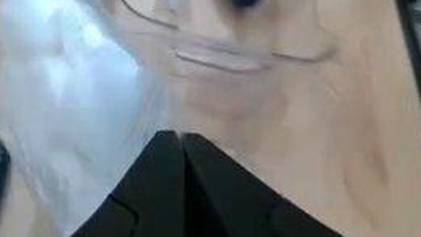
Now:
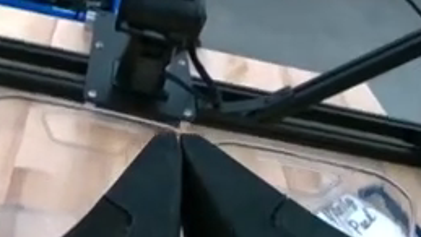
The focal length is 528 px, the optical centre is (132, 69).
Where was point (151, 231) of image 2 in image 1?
on the gripper
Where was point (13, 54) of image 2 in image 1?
out of view
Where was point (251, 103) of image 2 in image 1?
out of view
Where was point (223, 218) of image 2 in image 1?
on the gripper
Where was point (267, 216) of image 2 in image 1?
on the gripper
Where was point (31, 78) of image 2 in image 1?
out of view
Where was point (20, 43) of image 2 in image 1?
out of view
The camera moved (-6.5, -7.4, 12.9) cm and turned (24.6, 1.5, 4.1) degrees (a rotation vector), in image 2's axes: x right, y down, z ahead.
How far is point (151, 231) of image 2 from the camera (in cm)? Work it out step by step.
Same point in image 1: it moves with the camera, so can't triangulate
Depth ≈ 6.6 cm
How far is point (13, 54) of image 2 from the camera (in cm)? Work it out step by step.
Same point in image 1: out of view, so can't triangulate
Depth ≈ 61.8 cm
